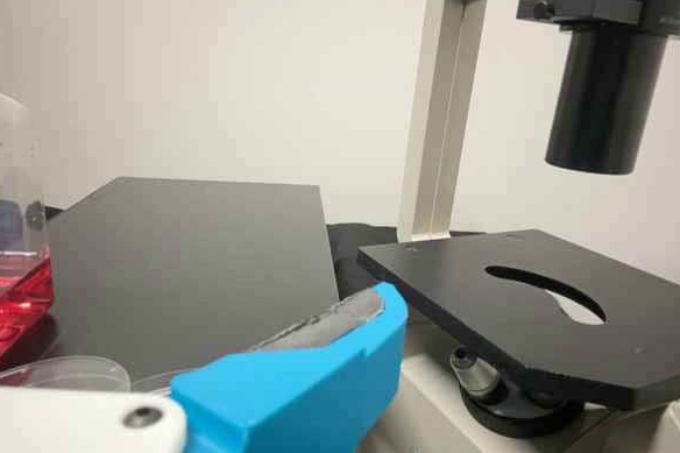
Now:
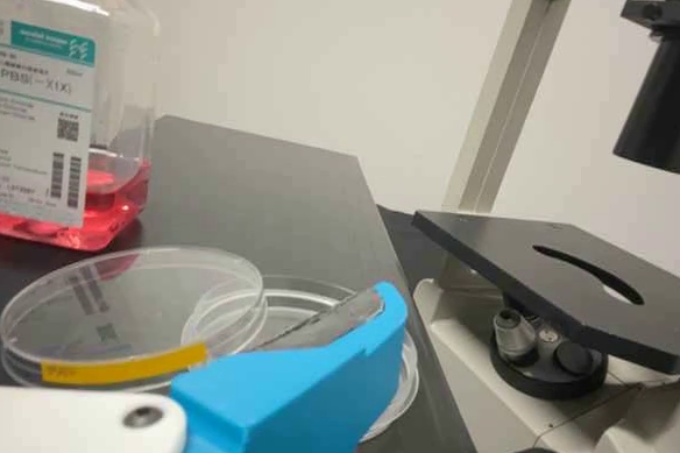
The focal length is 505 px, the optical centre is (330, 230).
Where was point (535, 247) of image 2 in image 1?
[488, 269]
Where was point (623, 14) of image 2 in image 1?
[518, 16]
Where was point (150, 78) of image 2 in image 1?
[22, 170]
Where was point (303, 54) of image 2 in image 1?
[260, 86]
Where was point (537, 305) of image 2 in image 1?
[481, 347]
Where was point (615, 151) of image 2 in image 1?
[547, 160]
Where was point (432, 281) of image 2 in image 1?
hidden
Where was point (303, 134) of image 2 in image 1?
[275, 165]
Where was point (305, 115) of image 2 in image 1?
[274, 146]
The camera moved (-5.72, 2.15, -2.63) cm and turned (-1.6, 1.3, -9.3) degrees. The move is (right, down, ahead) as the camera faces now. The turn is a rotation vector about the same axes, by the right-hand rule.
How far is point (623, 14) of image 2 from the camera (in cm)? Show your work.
Match in image 1: (518, 16)
Lens distortion: small
Without the rotation = (518, 16) rotated by (1.6, -1.3, 9.3) degrees = (540, 34)
Disparity in x = 540 − 623 = -83 px
Pixels from centre = 540 − 330 = 210 px
Depth = (focal length × move right − pixels from centre × move ahead) ÷ disparity = (505 × (-5.72) − 210 × (-2.63)) ÷ (-83) = (-2888.6 − (-552.3)) ÷ (-83) = -2336.3 ÷ (-83) = 28.1 cm
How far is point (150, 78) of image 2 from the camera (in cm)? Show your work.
Match in image 1: (22, 170)
Lens distortion: small
Without the rotation = (22, 170) rotated by (1.6, -1.3, 9.3) degrees = (20, 104)
Disparity in x = 20 − 150 = -130 px
Pixels from centre = 20 − 330 = -310 px
Depth = (focal length × move right − pixels from centre × move ahead) ÷ disparity = (505 × (-5.72) − (-310) × (-2.63)) ÷ (-130) = (-2888.6 − 815.3) ÷ (-130) = -3703.9 ÷ (-130) = 28.5 cm
